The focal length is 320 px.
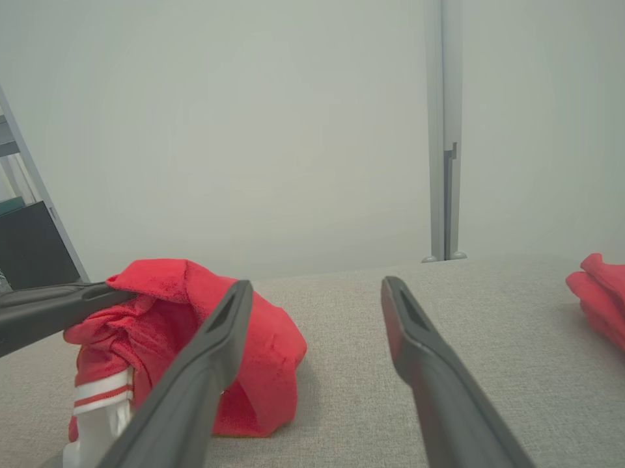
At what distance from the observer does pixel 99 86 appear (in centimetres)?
73.5

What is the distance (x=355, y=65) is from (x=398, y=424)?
0.66 m

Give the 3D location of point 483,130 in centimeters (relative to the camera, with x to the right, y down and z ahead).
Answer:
(35.9, -21.6, 68.9)

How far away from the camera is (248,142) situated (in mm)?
747

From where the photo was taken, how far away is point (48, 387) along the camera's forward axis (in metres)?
0.33

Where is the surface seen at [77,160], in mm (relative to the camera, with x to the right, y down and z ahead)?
(-582, -182, 799)

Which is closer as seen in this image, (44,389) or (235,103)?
(44,389)

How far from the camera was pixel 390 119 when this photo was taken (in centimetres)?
70.1

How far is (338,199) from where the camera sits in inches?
30.31

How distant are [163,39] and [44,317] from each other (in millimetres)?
717

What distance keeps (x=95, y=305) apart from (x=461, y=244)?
77.1cm

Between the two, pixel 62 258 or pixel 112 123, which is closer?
pixel 112 123

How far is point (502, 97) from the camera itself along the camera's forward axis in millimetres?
664

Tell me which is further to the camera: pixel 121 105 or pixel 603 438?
pixel 121 105

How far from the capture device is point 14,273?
1376mm

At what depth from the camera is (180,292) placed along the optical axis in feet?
0.60

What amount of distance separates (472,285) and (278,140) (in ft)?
1.69

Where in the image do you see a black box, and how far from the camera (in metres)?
[26,244], 1.489 metres
